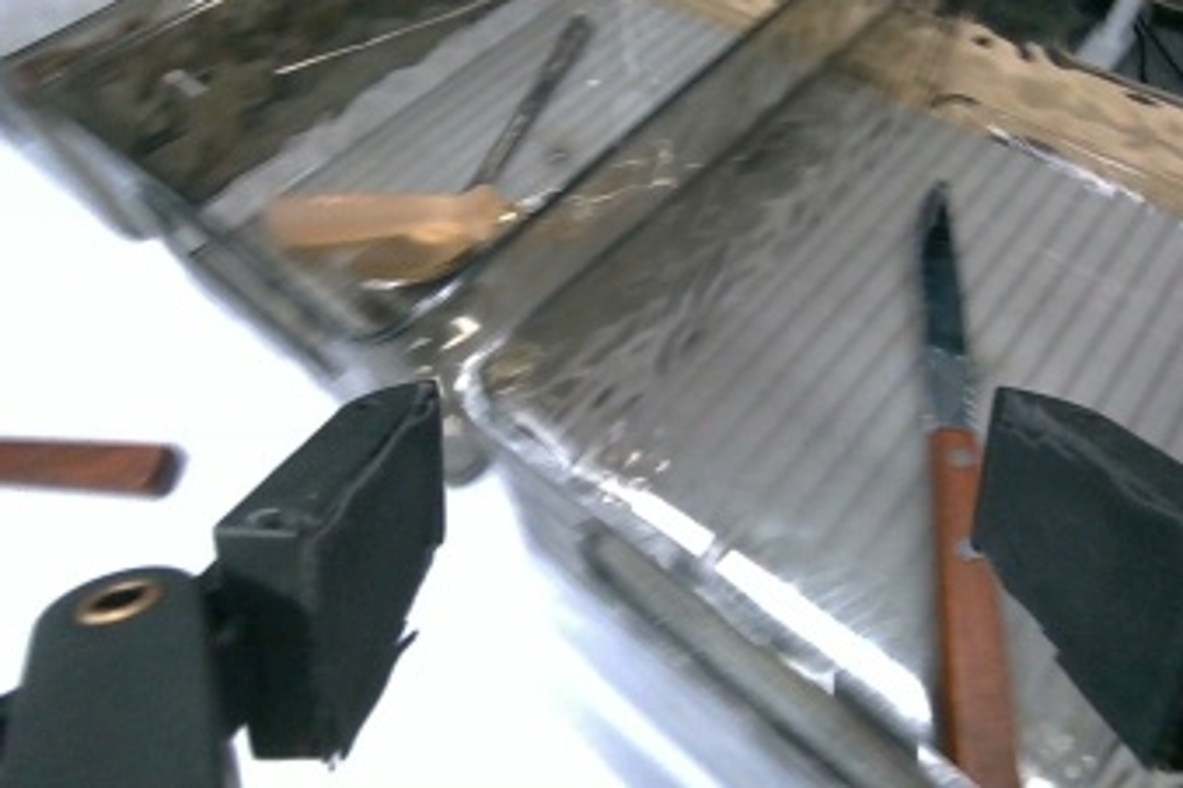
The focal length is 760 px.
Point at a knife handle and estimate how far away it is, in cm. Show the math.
Pixel: (971, 625)
Opposite edges: (941, 610), (1001, 606)
Apparent size = sqrt((1001 - 941)^2 + (610 - 606)^2) = 60 px
Real size: about 1.5 cm
Distance = focal length * real size / apparent size = 760 * 1.5 / 60 = 19.0 cm
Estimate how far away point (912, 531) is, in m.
0.211
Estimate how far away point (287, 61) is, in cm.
28.7
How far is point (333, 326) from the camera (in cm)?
16.7
